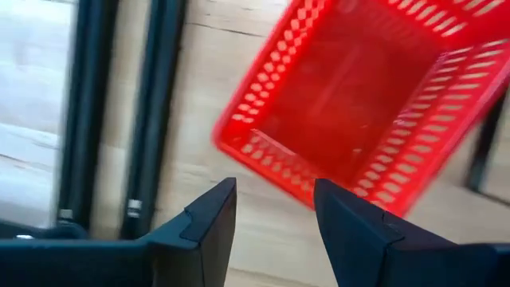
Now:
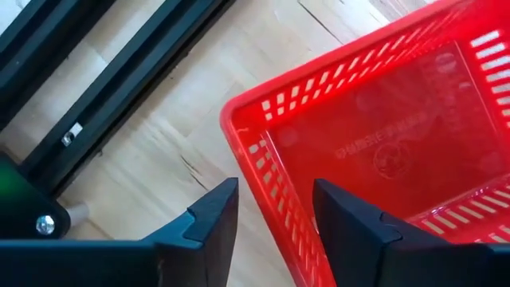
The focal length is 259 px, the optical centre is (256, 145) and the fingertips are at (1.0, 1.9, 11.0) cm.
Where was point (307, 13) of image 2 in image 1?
[231, 33]
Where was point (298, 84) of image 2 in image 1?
[252, 82]
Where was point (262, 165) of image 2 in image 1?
[261, 155]
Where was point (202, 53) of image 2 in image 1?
[182, 105]
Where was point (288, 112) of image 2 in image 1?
[263, 103]
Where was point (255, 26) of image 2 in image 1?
[204, 64]
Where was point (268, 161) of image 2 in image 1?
[265, 149]
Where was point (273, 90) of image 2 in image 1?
[240, 96]
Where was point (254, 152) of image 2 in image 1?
[250, 150]
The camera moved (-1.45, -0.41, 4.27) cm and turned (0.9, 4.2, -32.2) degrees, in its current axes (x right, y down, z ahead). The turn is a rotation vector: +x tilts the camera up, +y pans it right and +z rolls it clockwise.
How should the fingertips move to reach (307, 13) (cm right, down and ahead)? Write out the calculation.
Same point in image 1: (231, 33)
Lens distortion: small
Corrected for the turn = (231, 33) rotated by (-0.9, -4.2, 32.2) degrees = (275, 36)
Parallax in x = 275 - 307 = -32 px
Pixels from centre = 275 - 256 = 19 px
Depth = (focal length * move right - pixels from centre * move ahead) / parallax = (259 * (-1.45) - 19 * 4.27) / (-32) = (-375.55 - 81.13) / (-32) = -456.68 / (-32) = 14.3 cm
Right of the camera = (x - centre x) * depth / focal length = (307 - 256) * 14.3 / 259 = 2.8 cm
Down from the camera = (y - centre y) * depth / focal length = (13 - 145) * 14.3 / 259 = -7.3 cm
Offset = (right, down, depth) - fingertips = (2.8, -7.3, 14.3) - (1.0, 1.9, 11.0) = (1.8, -9.2, 3.3) cm
Is that point where the fingertips would close? no
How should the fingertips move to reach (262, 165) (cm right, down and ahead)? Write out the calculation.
Same point in image 1: (261, 155)
Lens distortion: small
Corrected for the turn = (261, 155) rotated by (-0.9, -4.2, 32.2) degrees = (236, 155)
Parallax in x = 236 - 262 = -26 px
Pixels from centre = 236 - 256 = -20 px
Depth = (focal length * move right - pixels from centre * move ahead) / parallax = (259 * (-1.45) - (-20) * 4.27) / (-26) = (-375.55 - (-85.4)) / (-26) = -290.15 / (-26) = 11.2 cm
Right of the camera = (x - centre x) * depth / focal length = (262 - 256) * 11.2 / 259 = 0.3 cm
Down from the camera = (y - centre y) * depth / focal length = (165 - 145) * 11.2 / 259 = 0.9 cm
Offset = (right, down, depth) - fingertips = (0.3, 0.9, 11.2) - (1.0, 1.9, 11.0) = (-0.7, -1.0, 0.2) cm
Is that point where the fingertips would close? maybe
